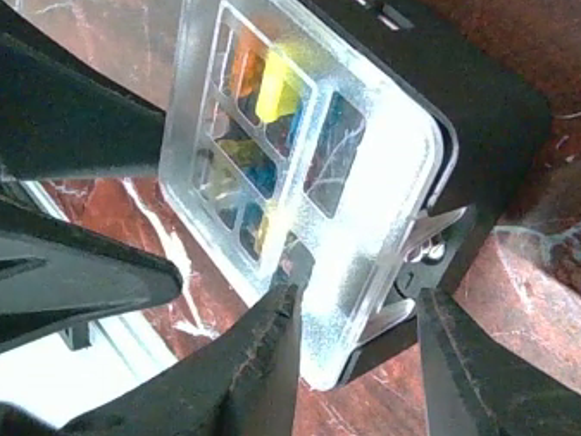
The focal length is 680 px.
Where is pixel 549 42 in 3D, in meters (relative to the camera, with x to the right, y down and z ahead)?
(0.054, -0.037, 0.135)

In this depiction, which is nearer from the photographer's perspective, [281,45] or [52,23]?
[281,45]

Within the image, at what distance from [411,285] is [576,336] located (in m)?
0.04

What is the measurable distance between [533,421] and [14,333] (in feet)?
0.49

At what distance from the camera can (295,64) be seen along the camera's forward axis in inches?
5.78

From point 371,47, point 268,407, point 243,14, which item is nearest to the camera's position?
point 268,407

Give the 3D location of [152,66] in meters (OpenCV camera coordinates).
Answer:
(-0.054, -0.061, 0.277)

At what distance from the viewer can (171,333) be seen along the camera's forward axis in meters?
0.33

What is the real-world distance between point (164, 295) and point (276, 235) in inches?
1.42

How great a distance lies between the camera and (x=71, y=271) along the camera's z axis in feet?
0.56

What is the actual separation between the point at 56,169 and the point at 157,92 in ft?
0.22

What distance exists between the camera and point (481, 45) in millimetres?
149

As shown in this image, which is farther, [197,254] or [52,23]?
[52,23]

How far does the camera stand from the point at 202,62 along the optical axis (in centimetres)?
17.6

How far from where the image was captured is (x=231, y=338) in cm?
10.9

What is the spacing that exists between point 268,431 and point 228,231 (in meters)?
0.10

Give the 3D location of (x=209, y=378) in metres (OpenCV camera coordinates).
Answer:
(-0.011, 0.021, 0.092)

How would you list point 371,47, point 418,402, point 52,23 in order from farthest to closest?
1. point 52,23
2. point 418,402
3. point 371,47

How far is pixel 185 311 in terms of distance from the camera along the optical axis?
0.31m

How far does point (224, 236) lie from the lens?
0.19 metres

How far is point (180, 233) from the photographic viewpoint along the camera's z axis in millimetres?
297

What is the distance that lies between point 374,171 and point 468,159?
19 millimetres

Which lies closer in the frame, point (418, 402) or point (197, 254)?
point (418, 402)
